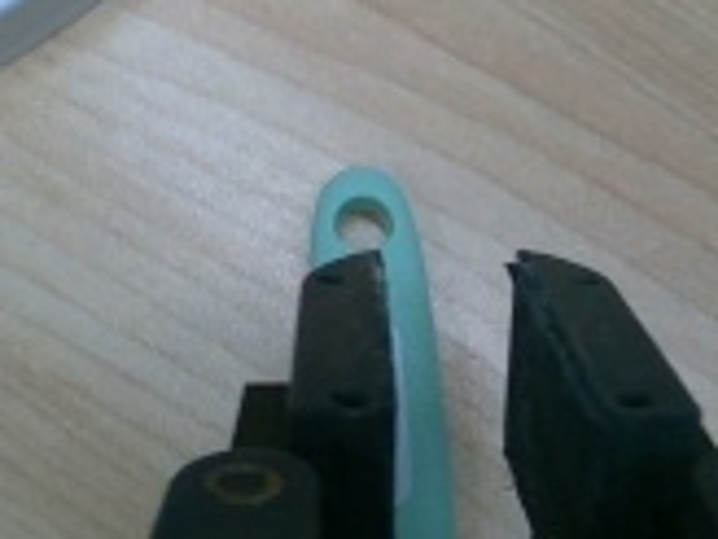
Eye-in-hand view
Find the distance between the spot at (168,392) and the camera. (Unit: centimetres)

The depth is 13.2 cm.

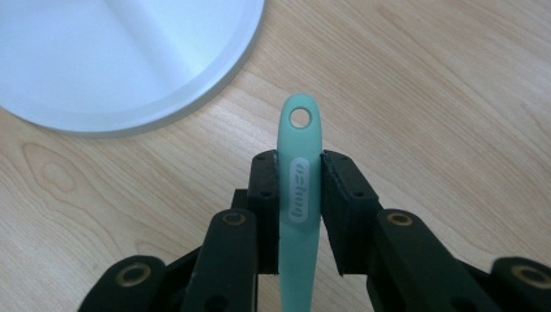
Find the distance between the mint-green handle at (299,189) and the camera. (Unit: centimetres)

The depth is 10.1 cm.

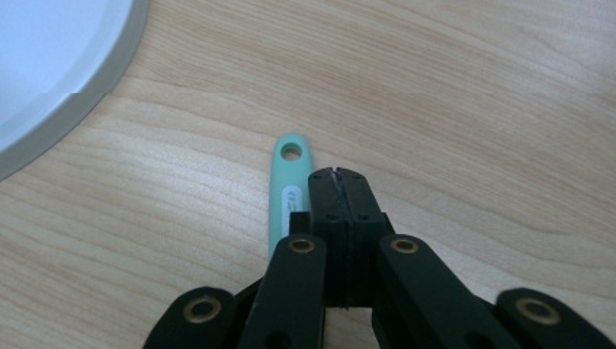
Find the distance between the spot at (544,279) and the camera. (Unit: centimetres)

The depth is 11.1 cm.

